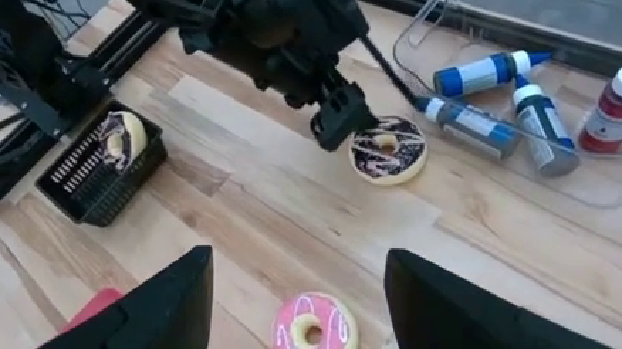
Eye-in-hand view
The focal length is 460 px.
how far away is the spot at pixel x=462, y=109 from the camera in this shot
A. 142 mm B. 509 mm C. 963 mm D. 269 mm
B
From where the camera is, is the spot at pixel x=115, y=267 the more distant one compared to the spot at pixel x=127, y=48?
A. No B. Yes
A
what is distance between the spot at pixel x=115, y=267 and the spot at pixel x=78, y=0
A. 865 mm B. 1260 mm C. 1835 mm
B
For this image, determine the depth of the spot at pixel x=78, y=0.
A. 1454 mm B. 830 mm
A
Is the spot at pixel x=233, y=153 located more distant from the camera compared to the spot at pixel x=466, y=257?
A. No B. Yes
B
Estimate the distance that separates the spot at pixel x=127, y=48 and the spot at pixel x=283, y=263.
A. 234 mm B. 464 mm C. 923 mm
B
How far away from the viewer does the spot at pixel x=283, y=263 sit?
A. 501 mm B. 333 mm
A
The spot at pixel x=466, y=257 and the spot at pixel x=233, y=153: distance?
A. 504 mm B. 299 mm C. 178 mm D. 106 mm
B
